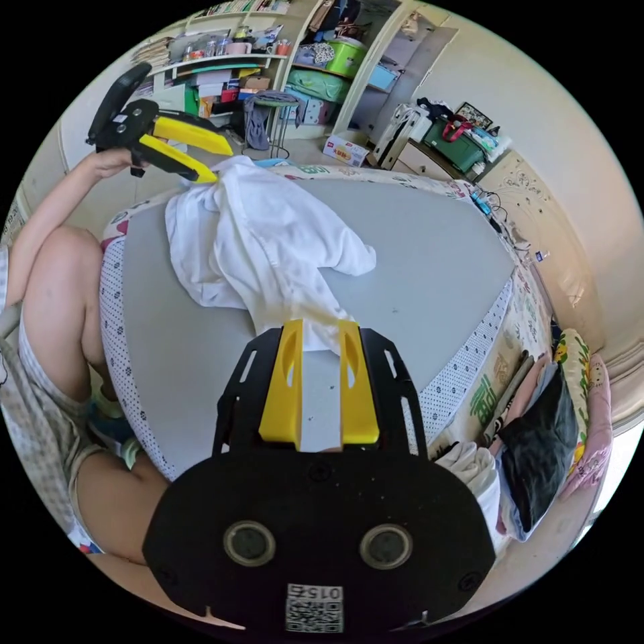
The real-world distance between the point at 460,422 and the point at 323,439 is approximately 39.4cm.
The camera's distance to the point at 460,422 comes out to 40.4cm.
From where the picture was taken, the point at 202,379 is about 27.3cm away.
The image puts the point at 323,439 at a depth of 30.0cm.
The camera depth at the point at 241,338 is 31.3cm.
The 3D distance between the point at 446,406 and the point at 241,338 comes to 48.7cm.
